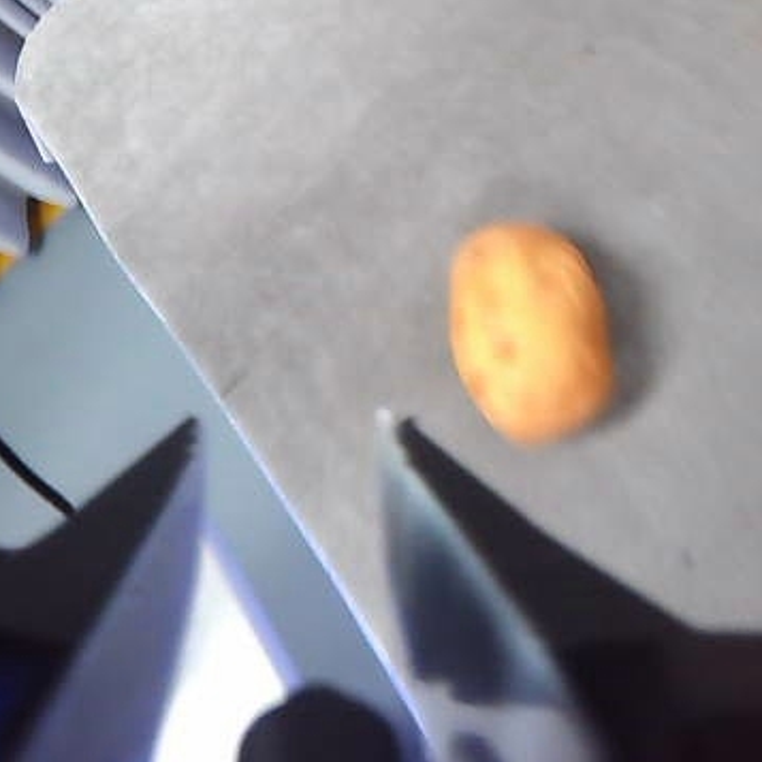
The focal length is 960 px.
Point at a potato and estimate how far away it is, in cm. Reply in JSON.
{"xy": [530, 331], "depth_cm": 37.0}
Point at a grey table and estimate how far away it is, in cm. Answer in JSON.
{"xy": [502, 1], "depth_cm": 49.7}
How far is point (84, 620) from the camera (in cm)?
7.9
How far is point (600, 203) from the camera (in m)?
0.431
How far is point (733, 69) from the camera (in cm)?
42.3
